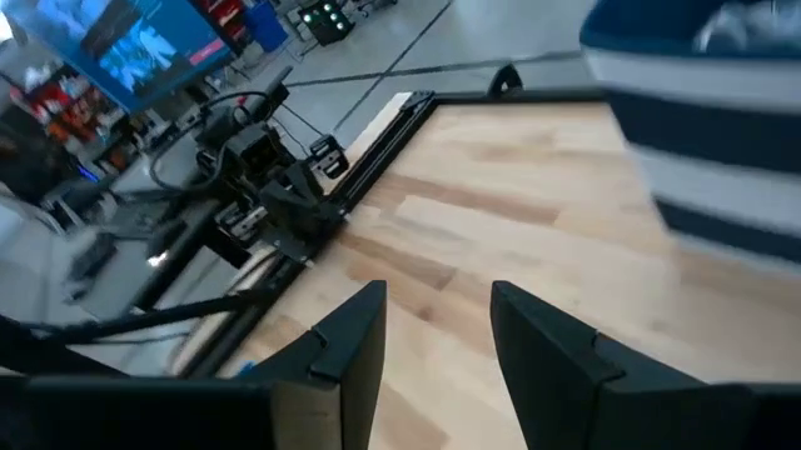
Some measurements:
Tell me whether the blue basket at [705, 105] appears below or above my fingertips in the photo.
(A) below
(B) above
B
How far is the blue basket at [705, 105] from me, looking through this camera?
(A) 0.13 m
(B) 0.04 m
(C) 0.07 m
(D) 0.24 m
D
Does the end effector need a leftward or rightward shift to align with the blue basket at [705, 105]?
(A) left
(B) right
B
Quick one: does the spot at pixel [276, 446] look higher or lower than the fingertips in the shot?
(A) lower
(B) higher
A
